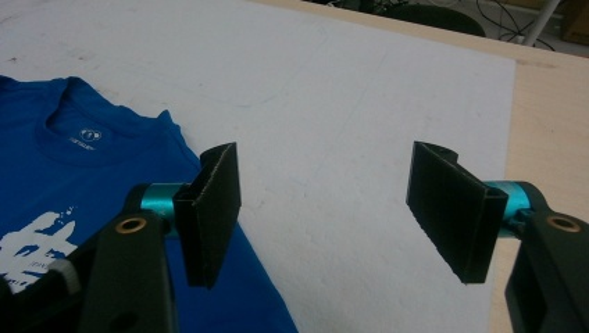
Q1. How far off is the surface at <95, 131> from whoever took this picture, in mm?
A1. approx. 246 millimetres

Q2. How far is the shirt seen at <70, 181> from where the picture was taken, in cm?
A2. approx. 22 centimetres

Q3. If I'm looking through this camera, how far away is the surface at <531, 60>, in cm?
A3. approx. 31 centimetres

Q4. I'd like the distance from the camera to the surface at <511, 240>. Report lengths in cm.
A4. approx. 18 centimetres

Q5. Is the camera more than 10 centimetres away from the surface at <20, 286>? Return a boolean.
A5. true

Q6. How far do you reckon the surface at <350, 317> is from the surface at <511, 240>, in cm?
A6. approx. 11 centimetres

